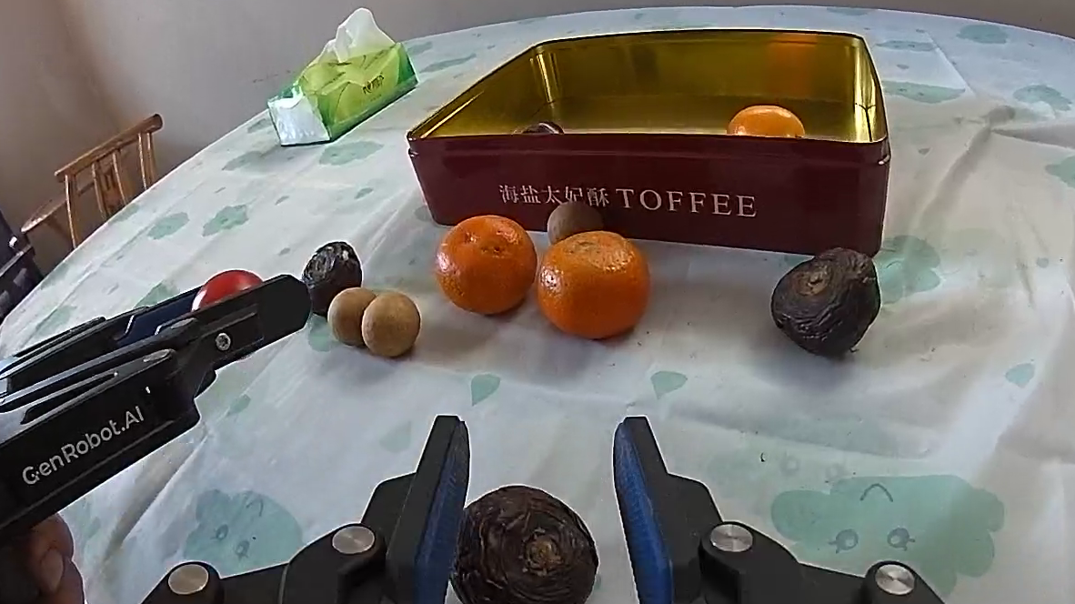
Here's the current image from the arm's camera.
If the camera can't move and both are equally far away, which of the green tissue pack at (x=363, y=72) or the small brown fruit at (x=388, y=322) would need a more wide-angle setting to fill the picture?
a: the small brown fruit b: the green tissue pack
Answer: b: the green tissue pack
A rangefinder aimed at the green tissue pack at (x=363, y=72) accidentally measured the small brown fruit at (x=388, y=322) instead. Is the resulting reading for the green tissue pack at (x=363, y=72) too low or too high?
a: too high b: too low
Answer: b: too low
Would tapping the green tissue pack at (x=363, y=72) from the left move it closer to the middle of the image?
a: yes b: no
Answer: a: yes
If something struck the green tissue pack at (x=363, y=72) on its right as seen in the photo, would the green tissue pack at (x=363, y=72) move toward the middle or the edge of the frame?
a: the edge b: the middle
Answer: a: the edge
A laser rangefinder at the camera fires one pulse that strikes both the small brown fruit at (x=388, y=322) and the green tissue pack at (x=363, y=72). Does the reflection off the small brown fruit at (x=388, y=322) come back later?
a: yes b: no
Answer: b: no
